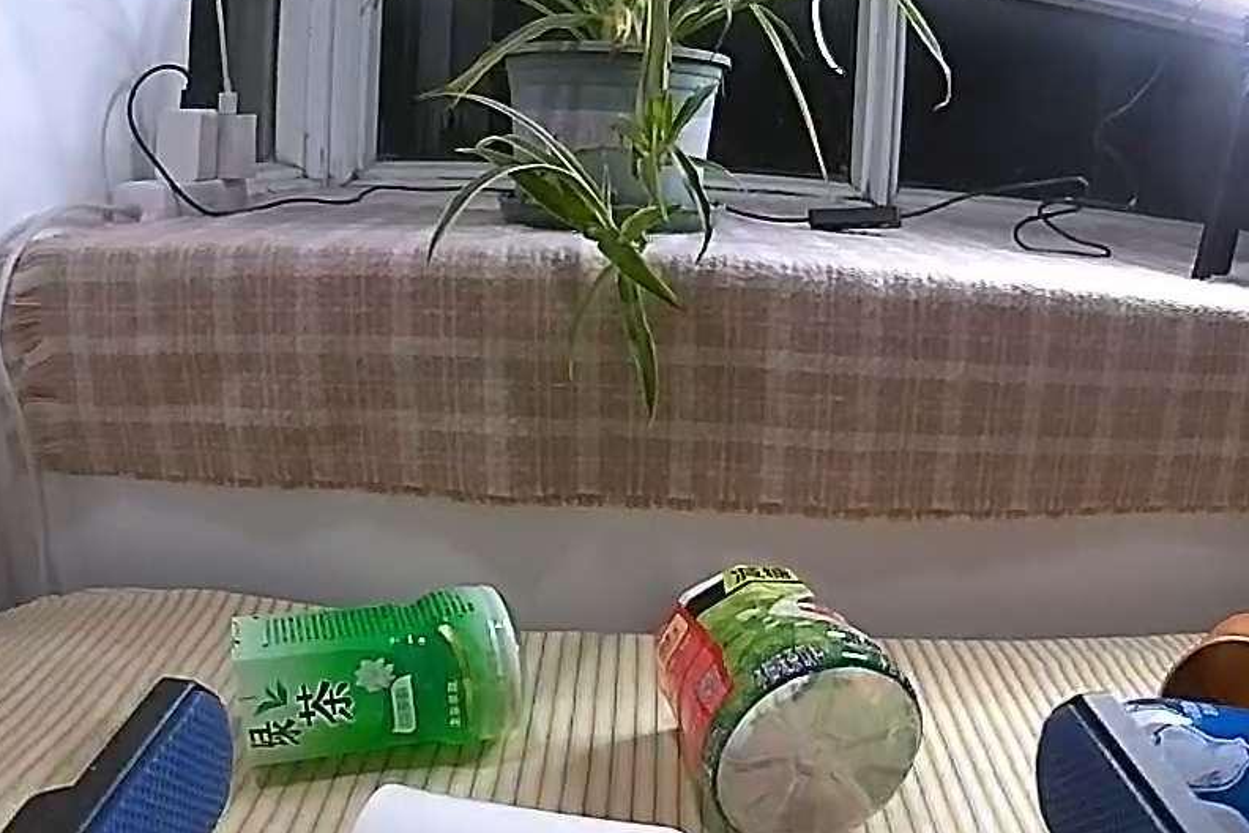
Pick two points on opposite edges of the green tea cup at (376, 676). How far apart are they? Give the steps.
Real span ≈ 6.0 cm
Endpoints: (367, 606), (386, 754)
Span in the image = √((386 - 367)² + (754 - 606)²) = 149 px
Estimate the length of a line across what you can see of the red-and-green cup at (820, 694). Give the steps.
Real span ≈ 8.6 cm
Endpoints: (677, 731), (906, 673)
Span in the image = √((906 - 677)² + (731 - 673)²) = 236 px
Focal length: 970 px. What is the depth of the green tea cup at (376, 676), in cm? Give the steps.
Depth = focal length × real span / span in the image = 970 × 6.0 / 149 = 39.1 cm
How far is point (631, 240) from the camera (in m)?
0.414
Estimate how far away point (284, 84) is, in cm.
110.9
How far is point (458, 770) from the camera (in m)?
0.383
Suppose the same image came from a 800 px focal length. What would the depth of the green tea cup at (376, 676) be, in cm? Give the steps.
Depth = focal length × real span / span in the image = 800 × 6.0 / 149 = 32.2 cm
